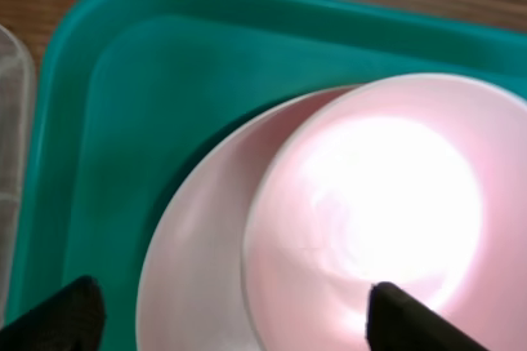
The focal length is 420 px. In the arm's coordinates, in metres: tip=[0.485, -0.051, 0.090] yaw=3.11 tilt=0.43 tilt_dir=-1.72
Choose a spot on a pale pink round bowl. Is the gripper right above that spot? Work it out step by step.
Pale pink round bowl: at (429, 194)
Going straight down, the gripper lands at: (223, 225)
Error right in the picture ≈ 0.090 m
Error up in the picture ≈ 0.014 m
Picture right, in the arm's axes = (cos(yaw), sin(yaw)) = (cos(3.11), sin(3.11)) = (-1.000, 0.032)
Picture up, in the arm's axes = (-sin(yaw), cos(yaw)) = (-0.032, -1.000)
Move = error right × picture right + error up × picture up = 0.090 × (-1.000, 0.032) + 0.014 × (-0.032, -1.000) = (-0.090, -0.011) m
New position = tip + move = (0.485, -0.051) + (-0.090, -0.011) = (0.395, -0.062) m
Length of the move = √((-0.090)² + (-0.011)²) = 0.091 m
Lined up (within 0.02 m)? 0.091 ≥ 0.02, so no
